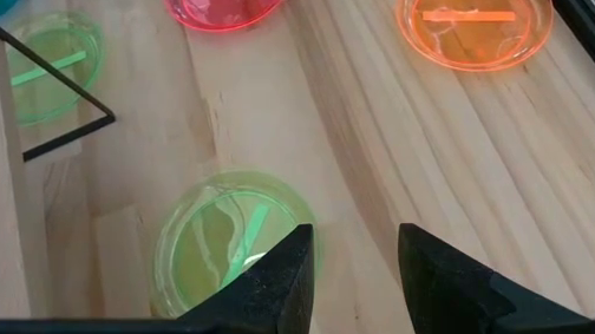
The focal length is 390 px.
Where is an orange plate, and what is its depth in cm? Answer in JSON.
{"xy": [475, 5], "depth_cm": 41.9}
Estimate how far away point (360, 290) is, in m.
0.330
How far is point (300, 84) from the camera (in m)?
0.407
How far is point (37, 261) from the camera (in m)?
0.223
